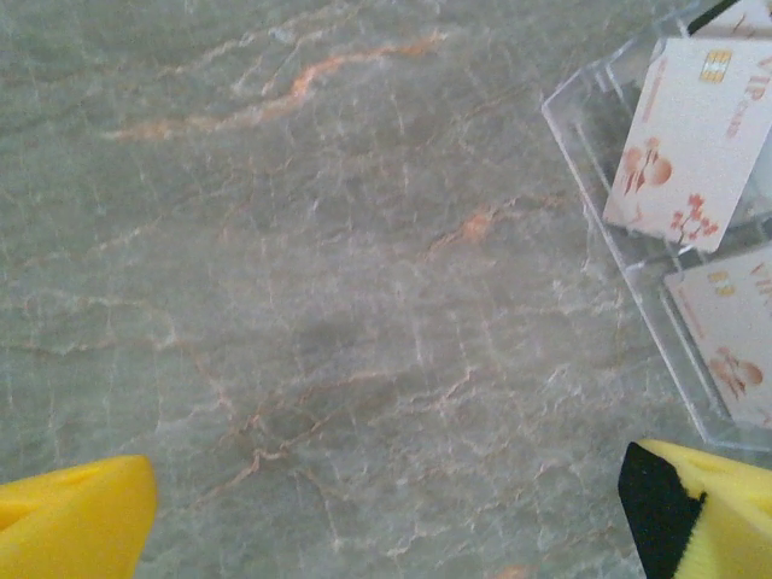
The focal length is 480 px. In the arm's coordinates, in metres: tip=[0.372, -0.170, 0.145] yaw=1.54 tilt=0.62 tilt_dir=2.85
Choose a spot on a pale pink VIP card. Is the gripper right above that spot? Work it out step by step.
Pale pink VIP card: pixel (703, 113)
Where the gripper would land: (339, 406)
Offset right in the picture ≈ 0.154 m
Offset up in the picture ≈ 0.125 m
Picture right, in the arm's axes = (cos(yaw), sin(yaw)) = (cos(1.54), sin(1.54)) = (0.031, 1.000)
Picture up, in the arm's axes = (-sin(yaw), cos(yaw)) = (-1.000, 0.031)
Move = offset right × picture right + offset up × picture up = 0.154 × (0.031, 1.000) + 0.125 × (-1.000, 0.031) = (-0.120, 0.158) m
New position = tip + move = (0.372, -0.170) + (-0.120, 0.158) = (0.252, -0.012) m
Distance to move = √((-0.120)² + 0.158²) = 0.198 m
Lined up (within 0.02 m)? 0.198 ≥ 0.02, so no
